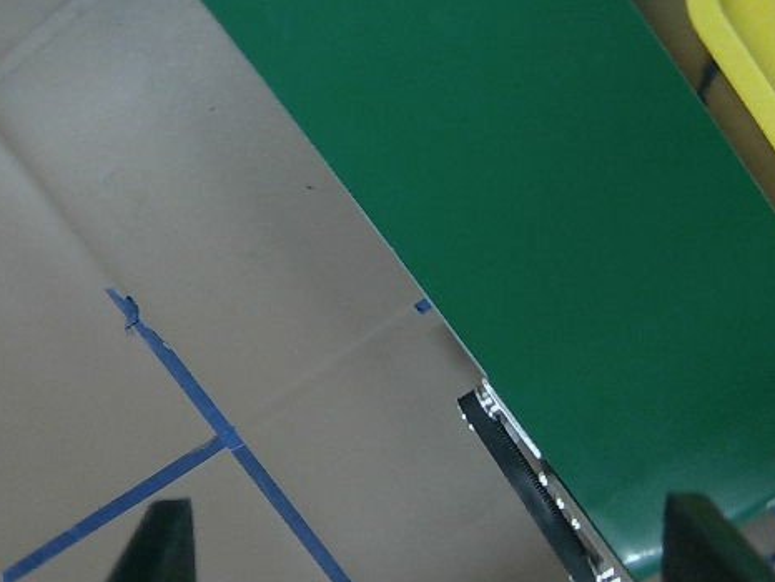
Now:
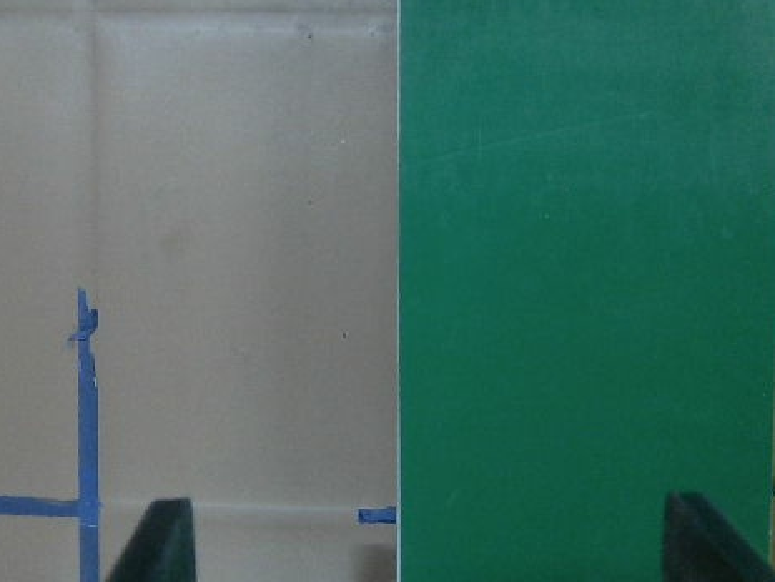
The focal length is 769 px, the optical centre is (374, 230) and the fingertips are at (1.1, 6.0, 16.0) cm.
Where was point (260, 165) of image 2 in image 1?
[157, 109]
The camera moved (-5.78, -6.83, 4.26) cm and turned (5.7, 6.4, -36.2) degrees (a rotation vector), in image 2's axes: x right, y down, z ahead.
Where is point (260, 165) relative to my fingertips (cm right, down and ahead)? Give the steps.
In image 1: (157, 109)
Lens distortion: small
Corrected for the turn = (157, 109) rotated by (-5.7, -6.4, 36.2) degrees = (165, 47)
Disparity in y = 47 - 165 = -118 px
Pixels from centre = 47 - 230 = -183 px
Depth = (focal length × move down - pixels from centre × move ahead) / disparity = (769 × (-6.83) - (-183) × 4.26) / (-118) = (-5252.27 - (-779.58)) / (-118) = -4472.69 / (-118) = 37.9 cm
Right of the camera = (x - centre x) × depth / focal length = (260 - 374) × 37.9 / 769 = -5.6 cm
Down from the camera = (y - centre y) × depth / focal length = (165 - 230) × 37.9 / 769 = -3.2 cm
Offset = (right, down, depth) - fingertips = (-5.6, -3.2, 37.9) - (1.1, 6.0, 16.0) = (-6.7, -9.2, 21.9) cm
Between the fingers? no
